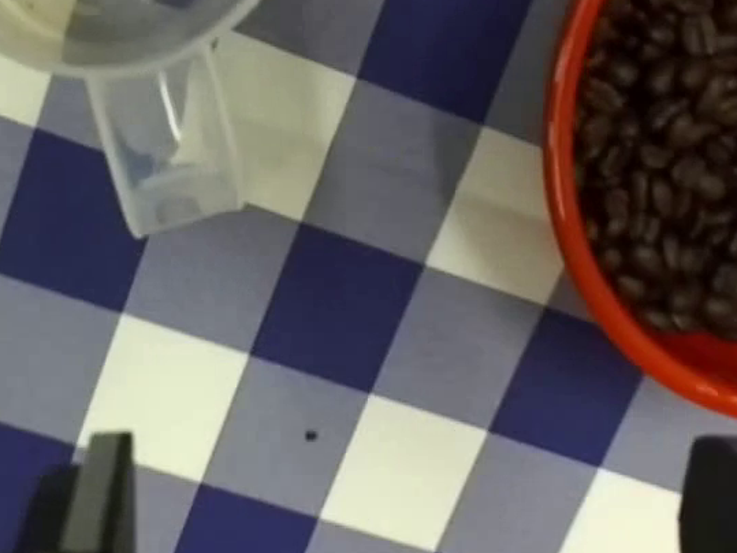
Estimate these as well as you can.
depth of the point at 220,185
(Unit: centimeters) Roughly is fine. 29 cm
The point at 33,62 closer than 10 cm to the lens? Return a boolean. false
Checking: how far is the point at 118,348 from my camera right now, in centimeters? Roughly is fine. 29 cm
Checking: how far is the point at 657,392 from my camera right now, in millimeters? 329 mm
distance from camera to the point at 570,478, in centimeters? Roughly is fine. 33 cm
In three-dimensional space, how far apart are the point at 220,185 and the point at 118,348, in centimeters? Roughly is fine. 6 cm
